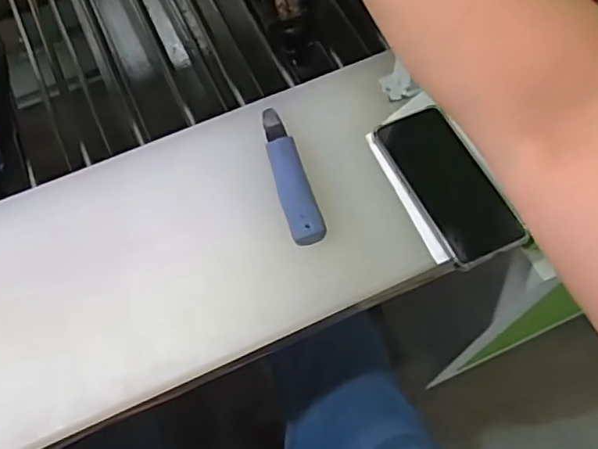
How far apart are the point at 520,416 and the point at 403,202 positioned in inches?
29.32

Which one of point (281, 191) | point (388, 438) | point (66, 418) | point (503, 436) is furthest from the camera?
point (503, 436)

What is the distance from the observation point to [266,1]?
711mm

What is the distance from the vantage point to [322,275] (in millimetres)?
541

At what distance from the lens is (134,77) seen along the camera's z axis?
0.981 meters

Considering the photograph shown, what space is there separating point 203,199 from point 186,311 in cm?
11.3

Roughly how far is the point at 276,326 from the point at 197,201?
0.147m

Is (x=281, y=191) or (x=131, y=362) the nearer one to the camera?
(x=131, y=362)

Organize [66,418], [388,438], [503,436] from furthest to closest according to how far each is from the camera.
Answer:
[503,436] > [388,438] > [66,418]

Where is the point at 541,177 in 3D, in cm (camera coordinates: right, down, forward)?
(11.5, -2.3, 28.4)

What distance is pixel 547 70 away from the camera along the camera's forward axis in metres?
0.273

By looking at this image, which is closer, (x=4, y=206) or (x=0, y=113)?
(x=4, y=206)

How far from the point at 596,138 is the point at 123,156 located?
1.463 feet

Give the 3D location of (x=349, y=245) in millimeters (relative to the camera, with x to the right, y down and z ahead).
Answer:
(47, 20, 554)

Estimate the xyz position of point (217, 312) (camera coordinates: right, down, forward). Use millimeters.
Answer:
(-74, 80, 527)

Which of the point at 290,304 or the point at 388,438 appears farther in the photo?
the point at 388,438

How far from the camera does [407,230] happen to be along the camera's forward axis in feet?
1.817

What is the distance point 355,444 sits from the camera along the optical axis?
63.1 cm

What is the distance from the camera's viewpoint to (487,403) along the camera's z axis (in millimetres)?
1148

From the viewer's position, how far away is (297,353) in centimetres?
68.6

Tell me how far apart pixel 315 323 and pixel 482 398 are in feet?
2.473

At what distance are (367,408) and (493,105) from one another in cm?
44.5

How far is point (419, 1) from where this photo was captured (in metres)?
0.318
